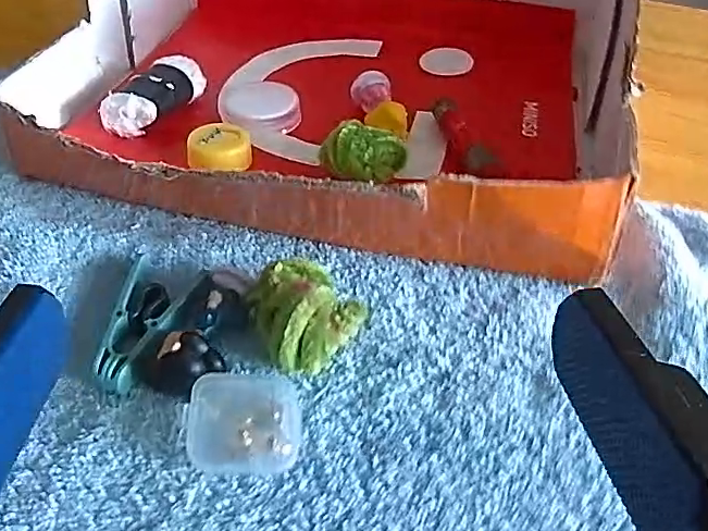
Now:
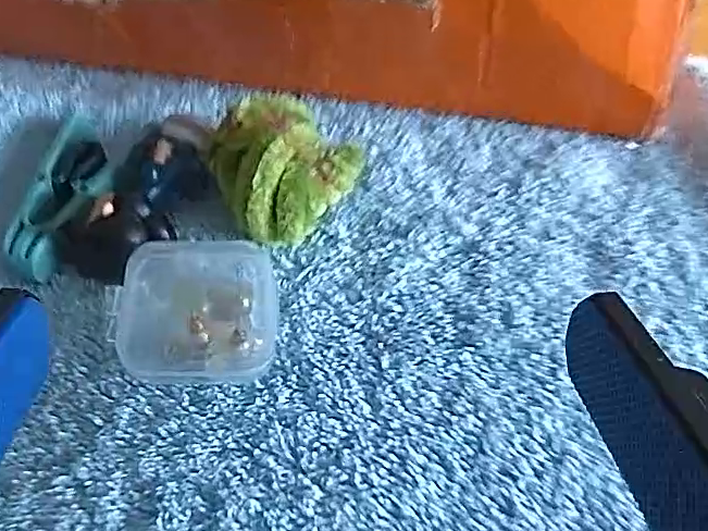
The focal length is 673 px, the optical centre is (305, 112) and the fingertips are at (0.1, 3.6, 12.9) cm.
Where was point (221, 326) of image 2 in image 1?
[260, 434]
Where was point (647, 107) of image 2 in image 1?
[593, 262]
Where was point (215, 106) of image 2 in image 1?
[251, 250]
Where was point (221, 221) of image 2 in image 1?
[259, 353]
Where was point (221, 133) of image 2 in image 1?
[259, 290]
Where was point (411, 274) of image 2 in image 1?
[398, 396]
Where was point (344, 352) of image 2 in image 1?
[347, 453]
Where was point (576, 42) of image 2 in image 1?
[535, 221]
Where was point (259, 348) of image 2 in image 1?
[287, 450]
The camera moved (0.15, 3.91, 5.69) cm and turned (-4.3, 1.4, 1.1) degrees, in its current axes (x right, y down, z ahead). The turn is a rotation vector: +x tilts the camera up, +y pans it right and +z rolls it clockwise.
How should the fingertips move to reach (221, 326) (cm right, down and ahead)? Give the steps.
Match in image 1: (260, 434)
Lens distortion: too large to triangulate
Estimated depth ~ 13.6 cm
Right of the camera ~ -1.8 cm
Down from the camera ~ 4.5 cm
From the fingertips = (right, down, depth) - fingertips = (-1.8, 4.5, 13.6) - (0.1, 3.6, 12.9) = (-1.9, 0.9, 0.7) cm
Is that point where the fingertips would close? maybe
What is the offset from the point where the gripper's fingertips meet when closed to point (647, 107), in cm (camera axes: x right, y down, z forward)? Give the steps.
Match in image 1: (593, 262)
Lens distortion: too large to triangulate
Estimated depth ~ 18.5 cm
Right of the camera ~ 10.4 cm
Down from the camera ~ -0.1 cm
From the fingertips = (right, down, depth) - fingertips = (10.4, -0.1, 18.5) - (0.1, 3.6, 12.9) = (10.3, -3.7, 5.6) cm
Is that point where the fingertips would close? no
